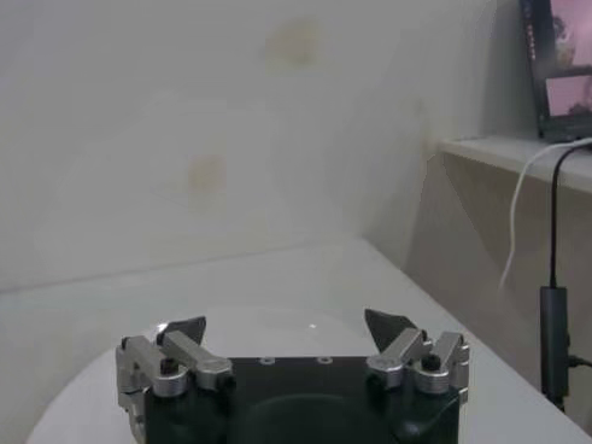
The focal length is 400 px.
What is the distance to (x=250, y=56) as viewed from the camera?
1.848 feet

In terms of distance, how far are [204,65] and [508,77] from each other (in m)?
0.497

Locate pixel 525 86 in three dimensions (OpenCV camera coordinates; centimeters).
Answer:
(38.4, -22.8, 69.6)

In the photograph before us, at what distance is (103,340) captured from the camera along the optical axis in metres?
0.455

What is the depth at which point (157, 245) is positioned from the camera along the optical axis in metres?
0.613

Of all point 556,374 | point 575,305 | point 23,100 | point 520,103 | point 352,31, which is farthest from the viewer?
point 575,305

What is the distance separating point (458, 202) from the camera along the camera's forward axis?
28.94 inches

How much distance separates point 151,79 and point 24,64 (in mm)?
159

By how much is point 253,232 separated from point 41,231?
0.319m

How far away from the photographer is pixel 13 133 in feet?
1.681

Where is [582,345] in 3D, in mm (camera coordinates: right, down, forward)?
(652, 282, 939)

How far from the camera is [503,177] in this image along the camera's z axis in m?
0.737

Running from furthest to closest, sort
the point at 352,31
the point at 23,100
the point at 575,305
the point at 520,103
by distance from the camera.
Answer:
the point at 575,305 > the point at 520,103 > the point at 352,31 > the point at 23,100

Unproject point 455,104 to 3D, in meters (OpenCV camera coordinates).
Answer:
(0.260, -0.193, 0.673)

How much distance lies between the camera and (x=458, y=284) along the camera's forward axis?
0.795 m

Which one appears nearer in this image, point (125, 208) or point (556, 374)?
point (556, 374)

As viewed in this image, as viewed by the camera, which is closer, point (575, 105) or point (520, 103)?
point (575, 105)

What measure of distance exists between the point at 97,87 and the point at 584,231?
3.009 feet

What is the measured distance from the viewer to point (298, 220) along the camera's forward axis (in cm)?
66.4

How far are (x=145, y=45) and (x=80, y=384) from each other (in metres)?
0.424

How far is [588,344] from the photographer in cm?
94.2

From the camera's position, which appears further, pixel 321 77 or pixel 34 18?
pixel 321 77

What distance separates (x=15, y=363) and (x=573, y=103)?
824 mm
